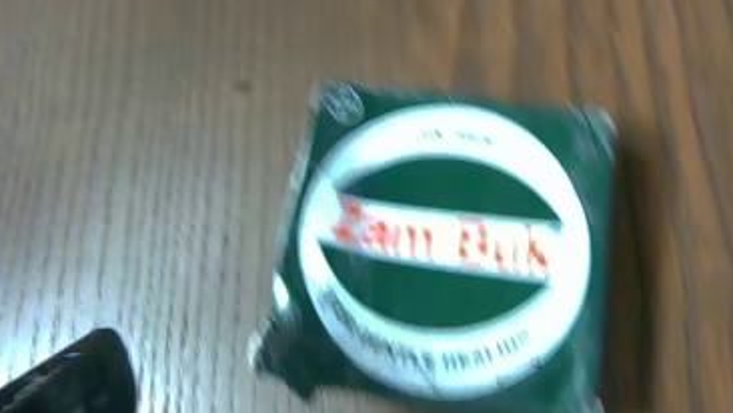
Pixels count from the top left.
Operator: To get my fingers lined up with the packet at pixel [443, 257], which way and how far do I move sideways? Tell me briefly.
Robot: Should be 0.3 centimeters right.
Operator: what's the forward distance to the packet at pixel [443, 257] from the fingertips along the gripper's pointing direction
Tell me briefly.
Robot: The packet at pixel [443, 257]: 3.0 centimeters.
